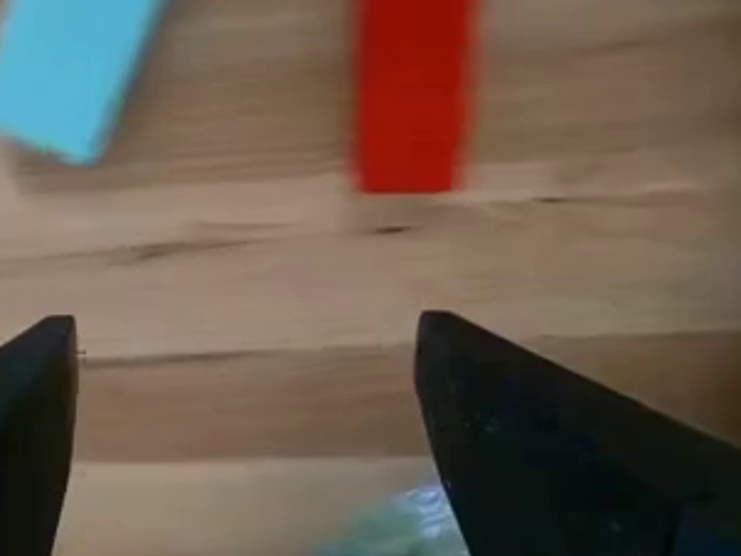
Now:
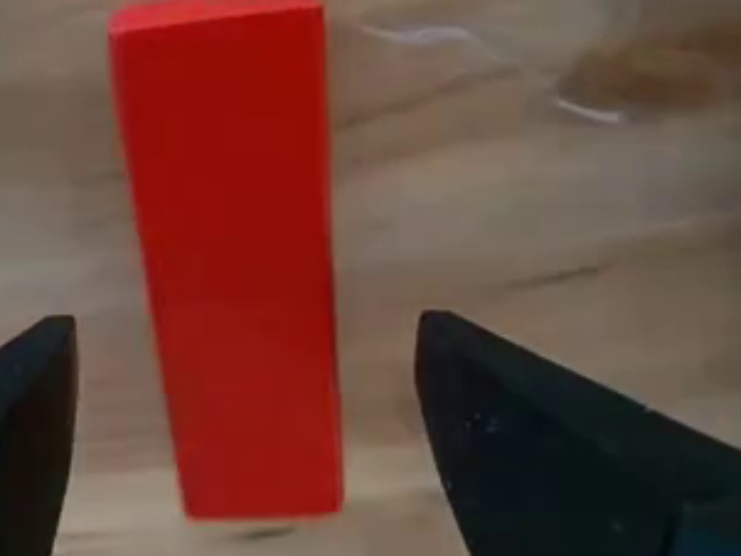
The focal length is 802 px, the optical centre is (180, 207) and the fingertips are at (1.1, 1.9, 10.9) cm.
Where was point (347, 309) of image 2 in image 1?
[478, 61]
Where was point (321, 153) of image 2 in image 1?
out of view
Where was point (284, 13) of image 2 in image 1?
out of view
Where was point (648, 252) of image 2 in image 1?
[678, 31]
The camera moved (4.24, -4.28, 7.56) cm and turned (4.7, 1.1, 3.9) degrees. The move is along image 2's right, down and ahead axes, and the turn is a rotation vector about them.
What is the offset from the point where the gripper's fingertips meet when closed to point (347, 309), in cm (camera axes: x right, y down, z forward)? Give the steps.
Match in image 1: (478, 61)
Lens distortion: small
Corrected for the turn = (478, 61) rotated by (-4.7, -1.1, -3.9) degrees = (449, 110)
Disparity in y = 110 - 309 = -199 px
Pixels from centre = 110 - 207 = -97 px
Depth = (focal length · move down - pixels from centre · move ahead) / disparity = (802 · (-4.28) - (-97) · 7.56) / (-199) = (-3432.56 - (-733.32)) / (-199) = -2699.24 / (-199) = 13.6 cm
Right of the camera = (x - centre x) · depth / focal length = (347 - 180) · 13.6 / 802 = 2.8 cm
Down from the camera = (y - centre y) · depth / focal length = (309 - 207) · 13.6 / 802 = 1.7 cm
Offset = (right, down, depth) - fingertips = (2.8, 1.7, 13.6) - (1.1, 1.9, 10.9) = (1.7, -0.2, 2.7) cm
If I closed now, would that point be between the fingertips? no
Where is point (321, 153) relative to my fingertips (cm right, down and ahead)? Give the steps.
Match in image 1: out of view, so can't triangulate
Depth by eye ≈ 9.8 cm
Right of the camera = (x - centre x) · depth / focal length = (321 - 180) · 9.8 / 802 = 1.7 cm
Down from the camera = (y - centre y) · depth / focal length = (153 - 207) · 9.8 / 802 = -0.7 cm
Offset = (right, down, depth) - fingertips = (1.7, -0.7, 9.8) - (1.1, 1.9, 10.9) = (0.6, -2.6, -1.1) cm
If I closed now, would that point be between the fingertips? no
